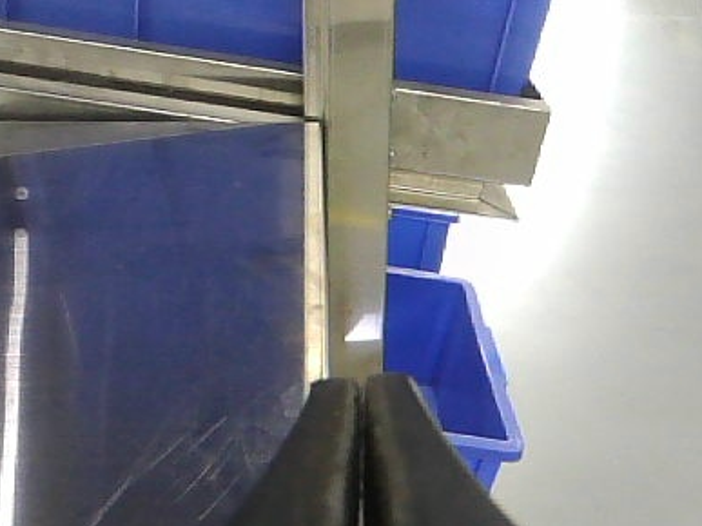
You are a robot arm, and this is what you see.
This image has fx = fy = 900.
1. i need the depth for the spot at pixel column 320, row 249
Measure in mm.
489 millimeters
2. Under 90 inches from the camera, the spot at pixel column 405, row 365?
yes
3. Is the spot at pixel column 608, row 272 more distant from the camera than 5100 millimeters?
no
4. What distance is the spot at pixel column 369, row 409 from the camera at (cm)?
10.7 centimeters
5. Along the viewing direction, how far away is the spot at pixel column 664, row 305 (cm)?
192.5 centimeters
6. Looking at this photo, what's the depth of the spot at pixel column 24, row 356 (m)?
0.393 meters
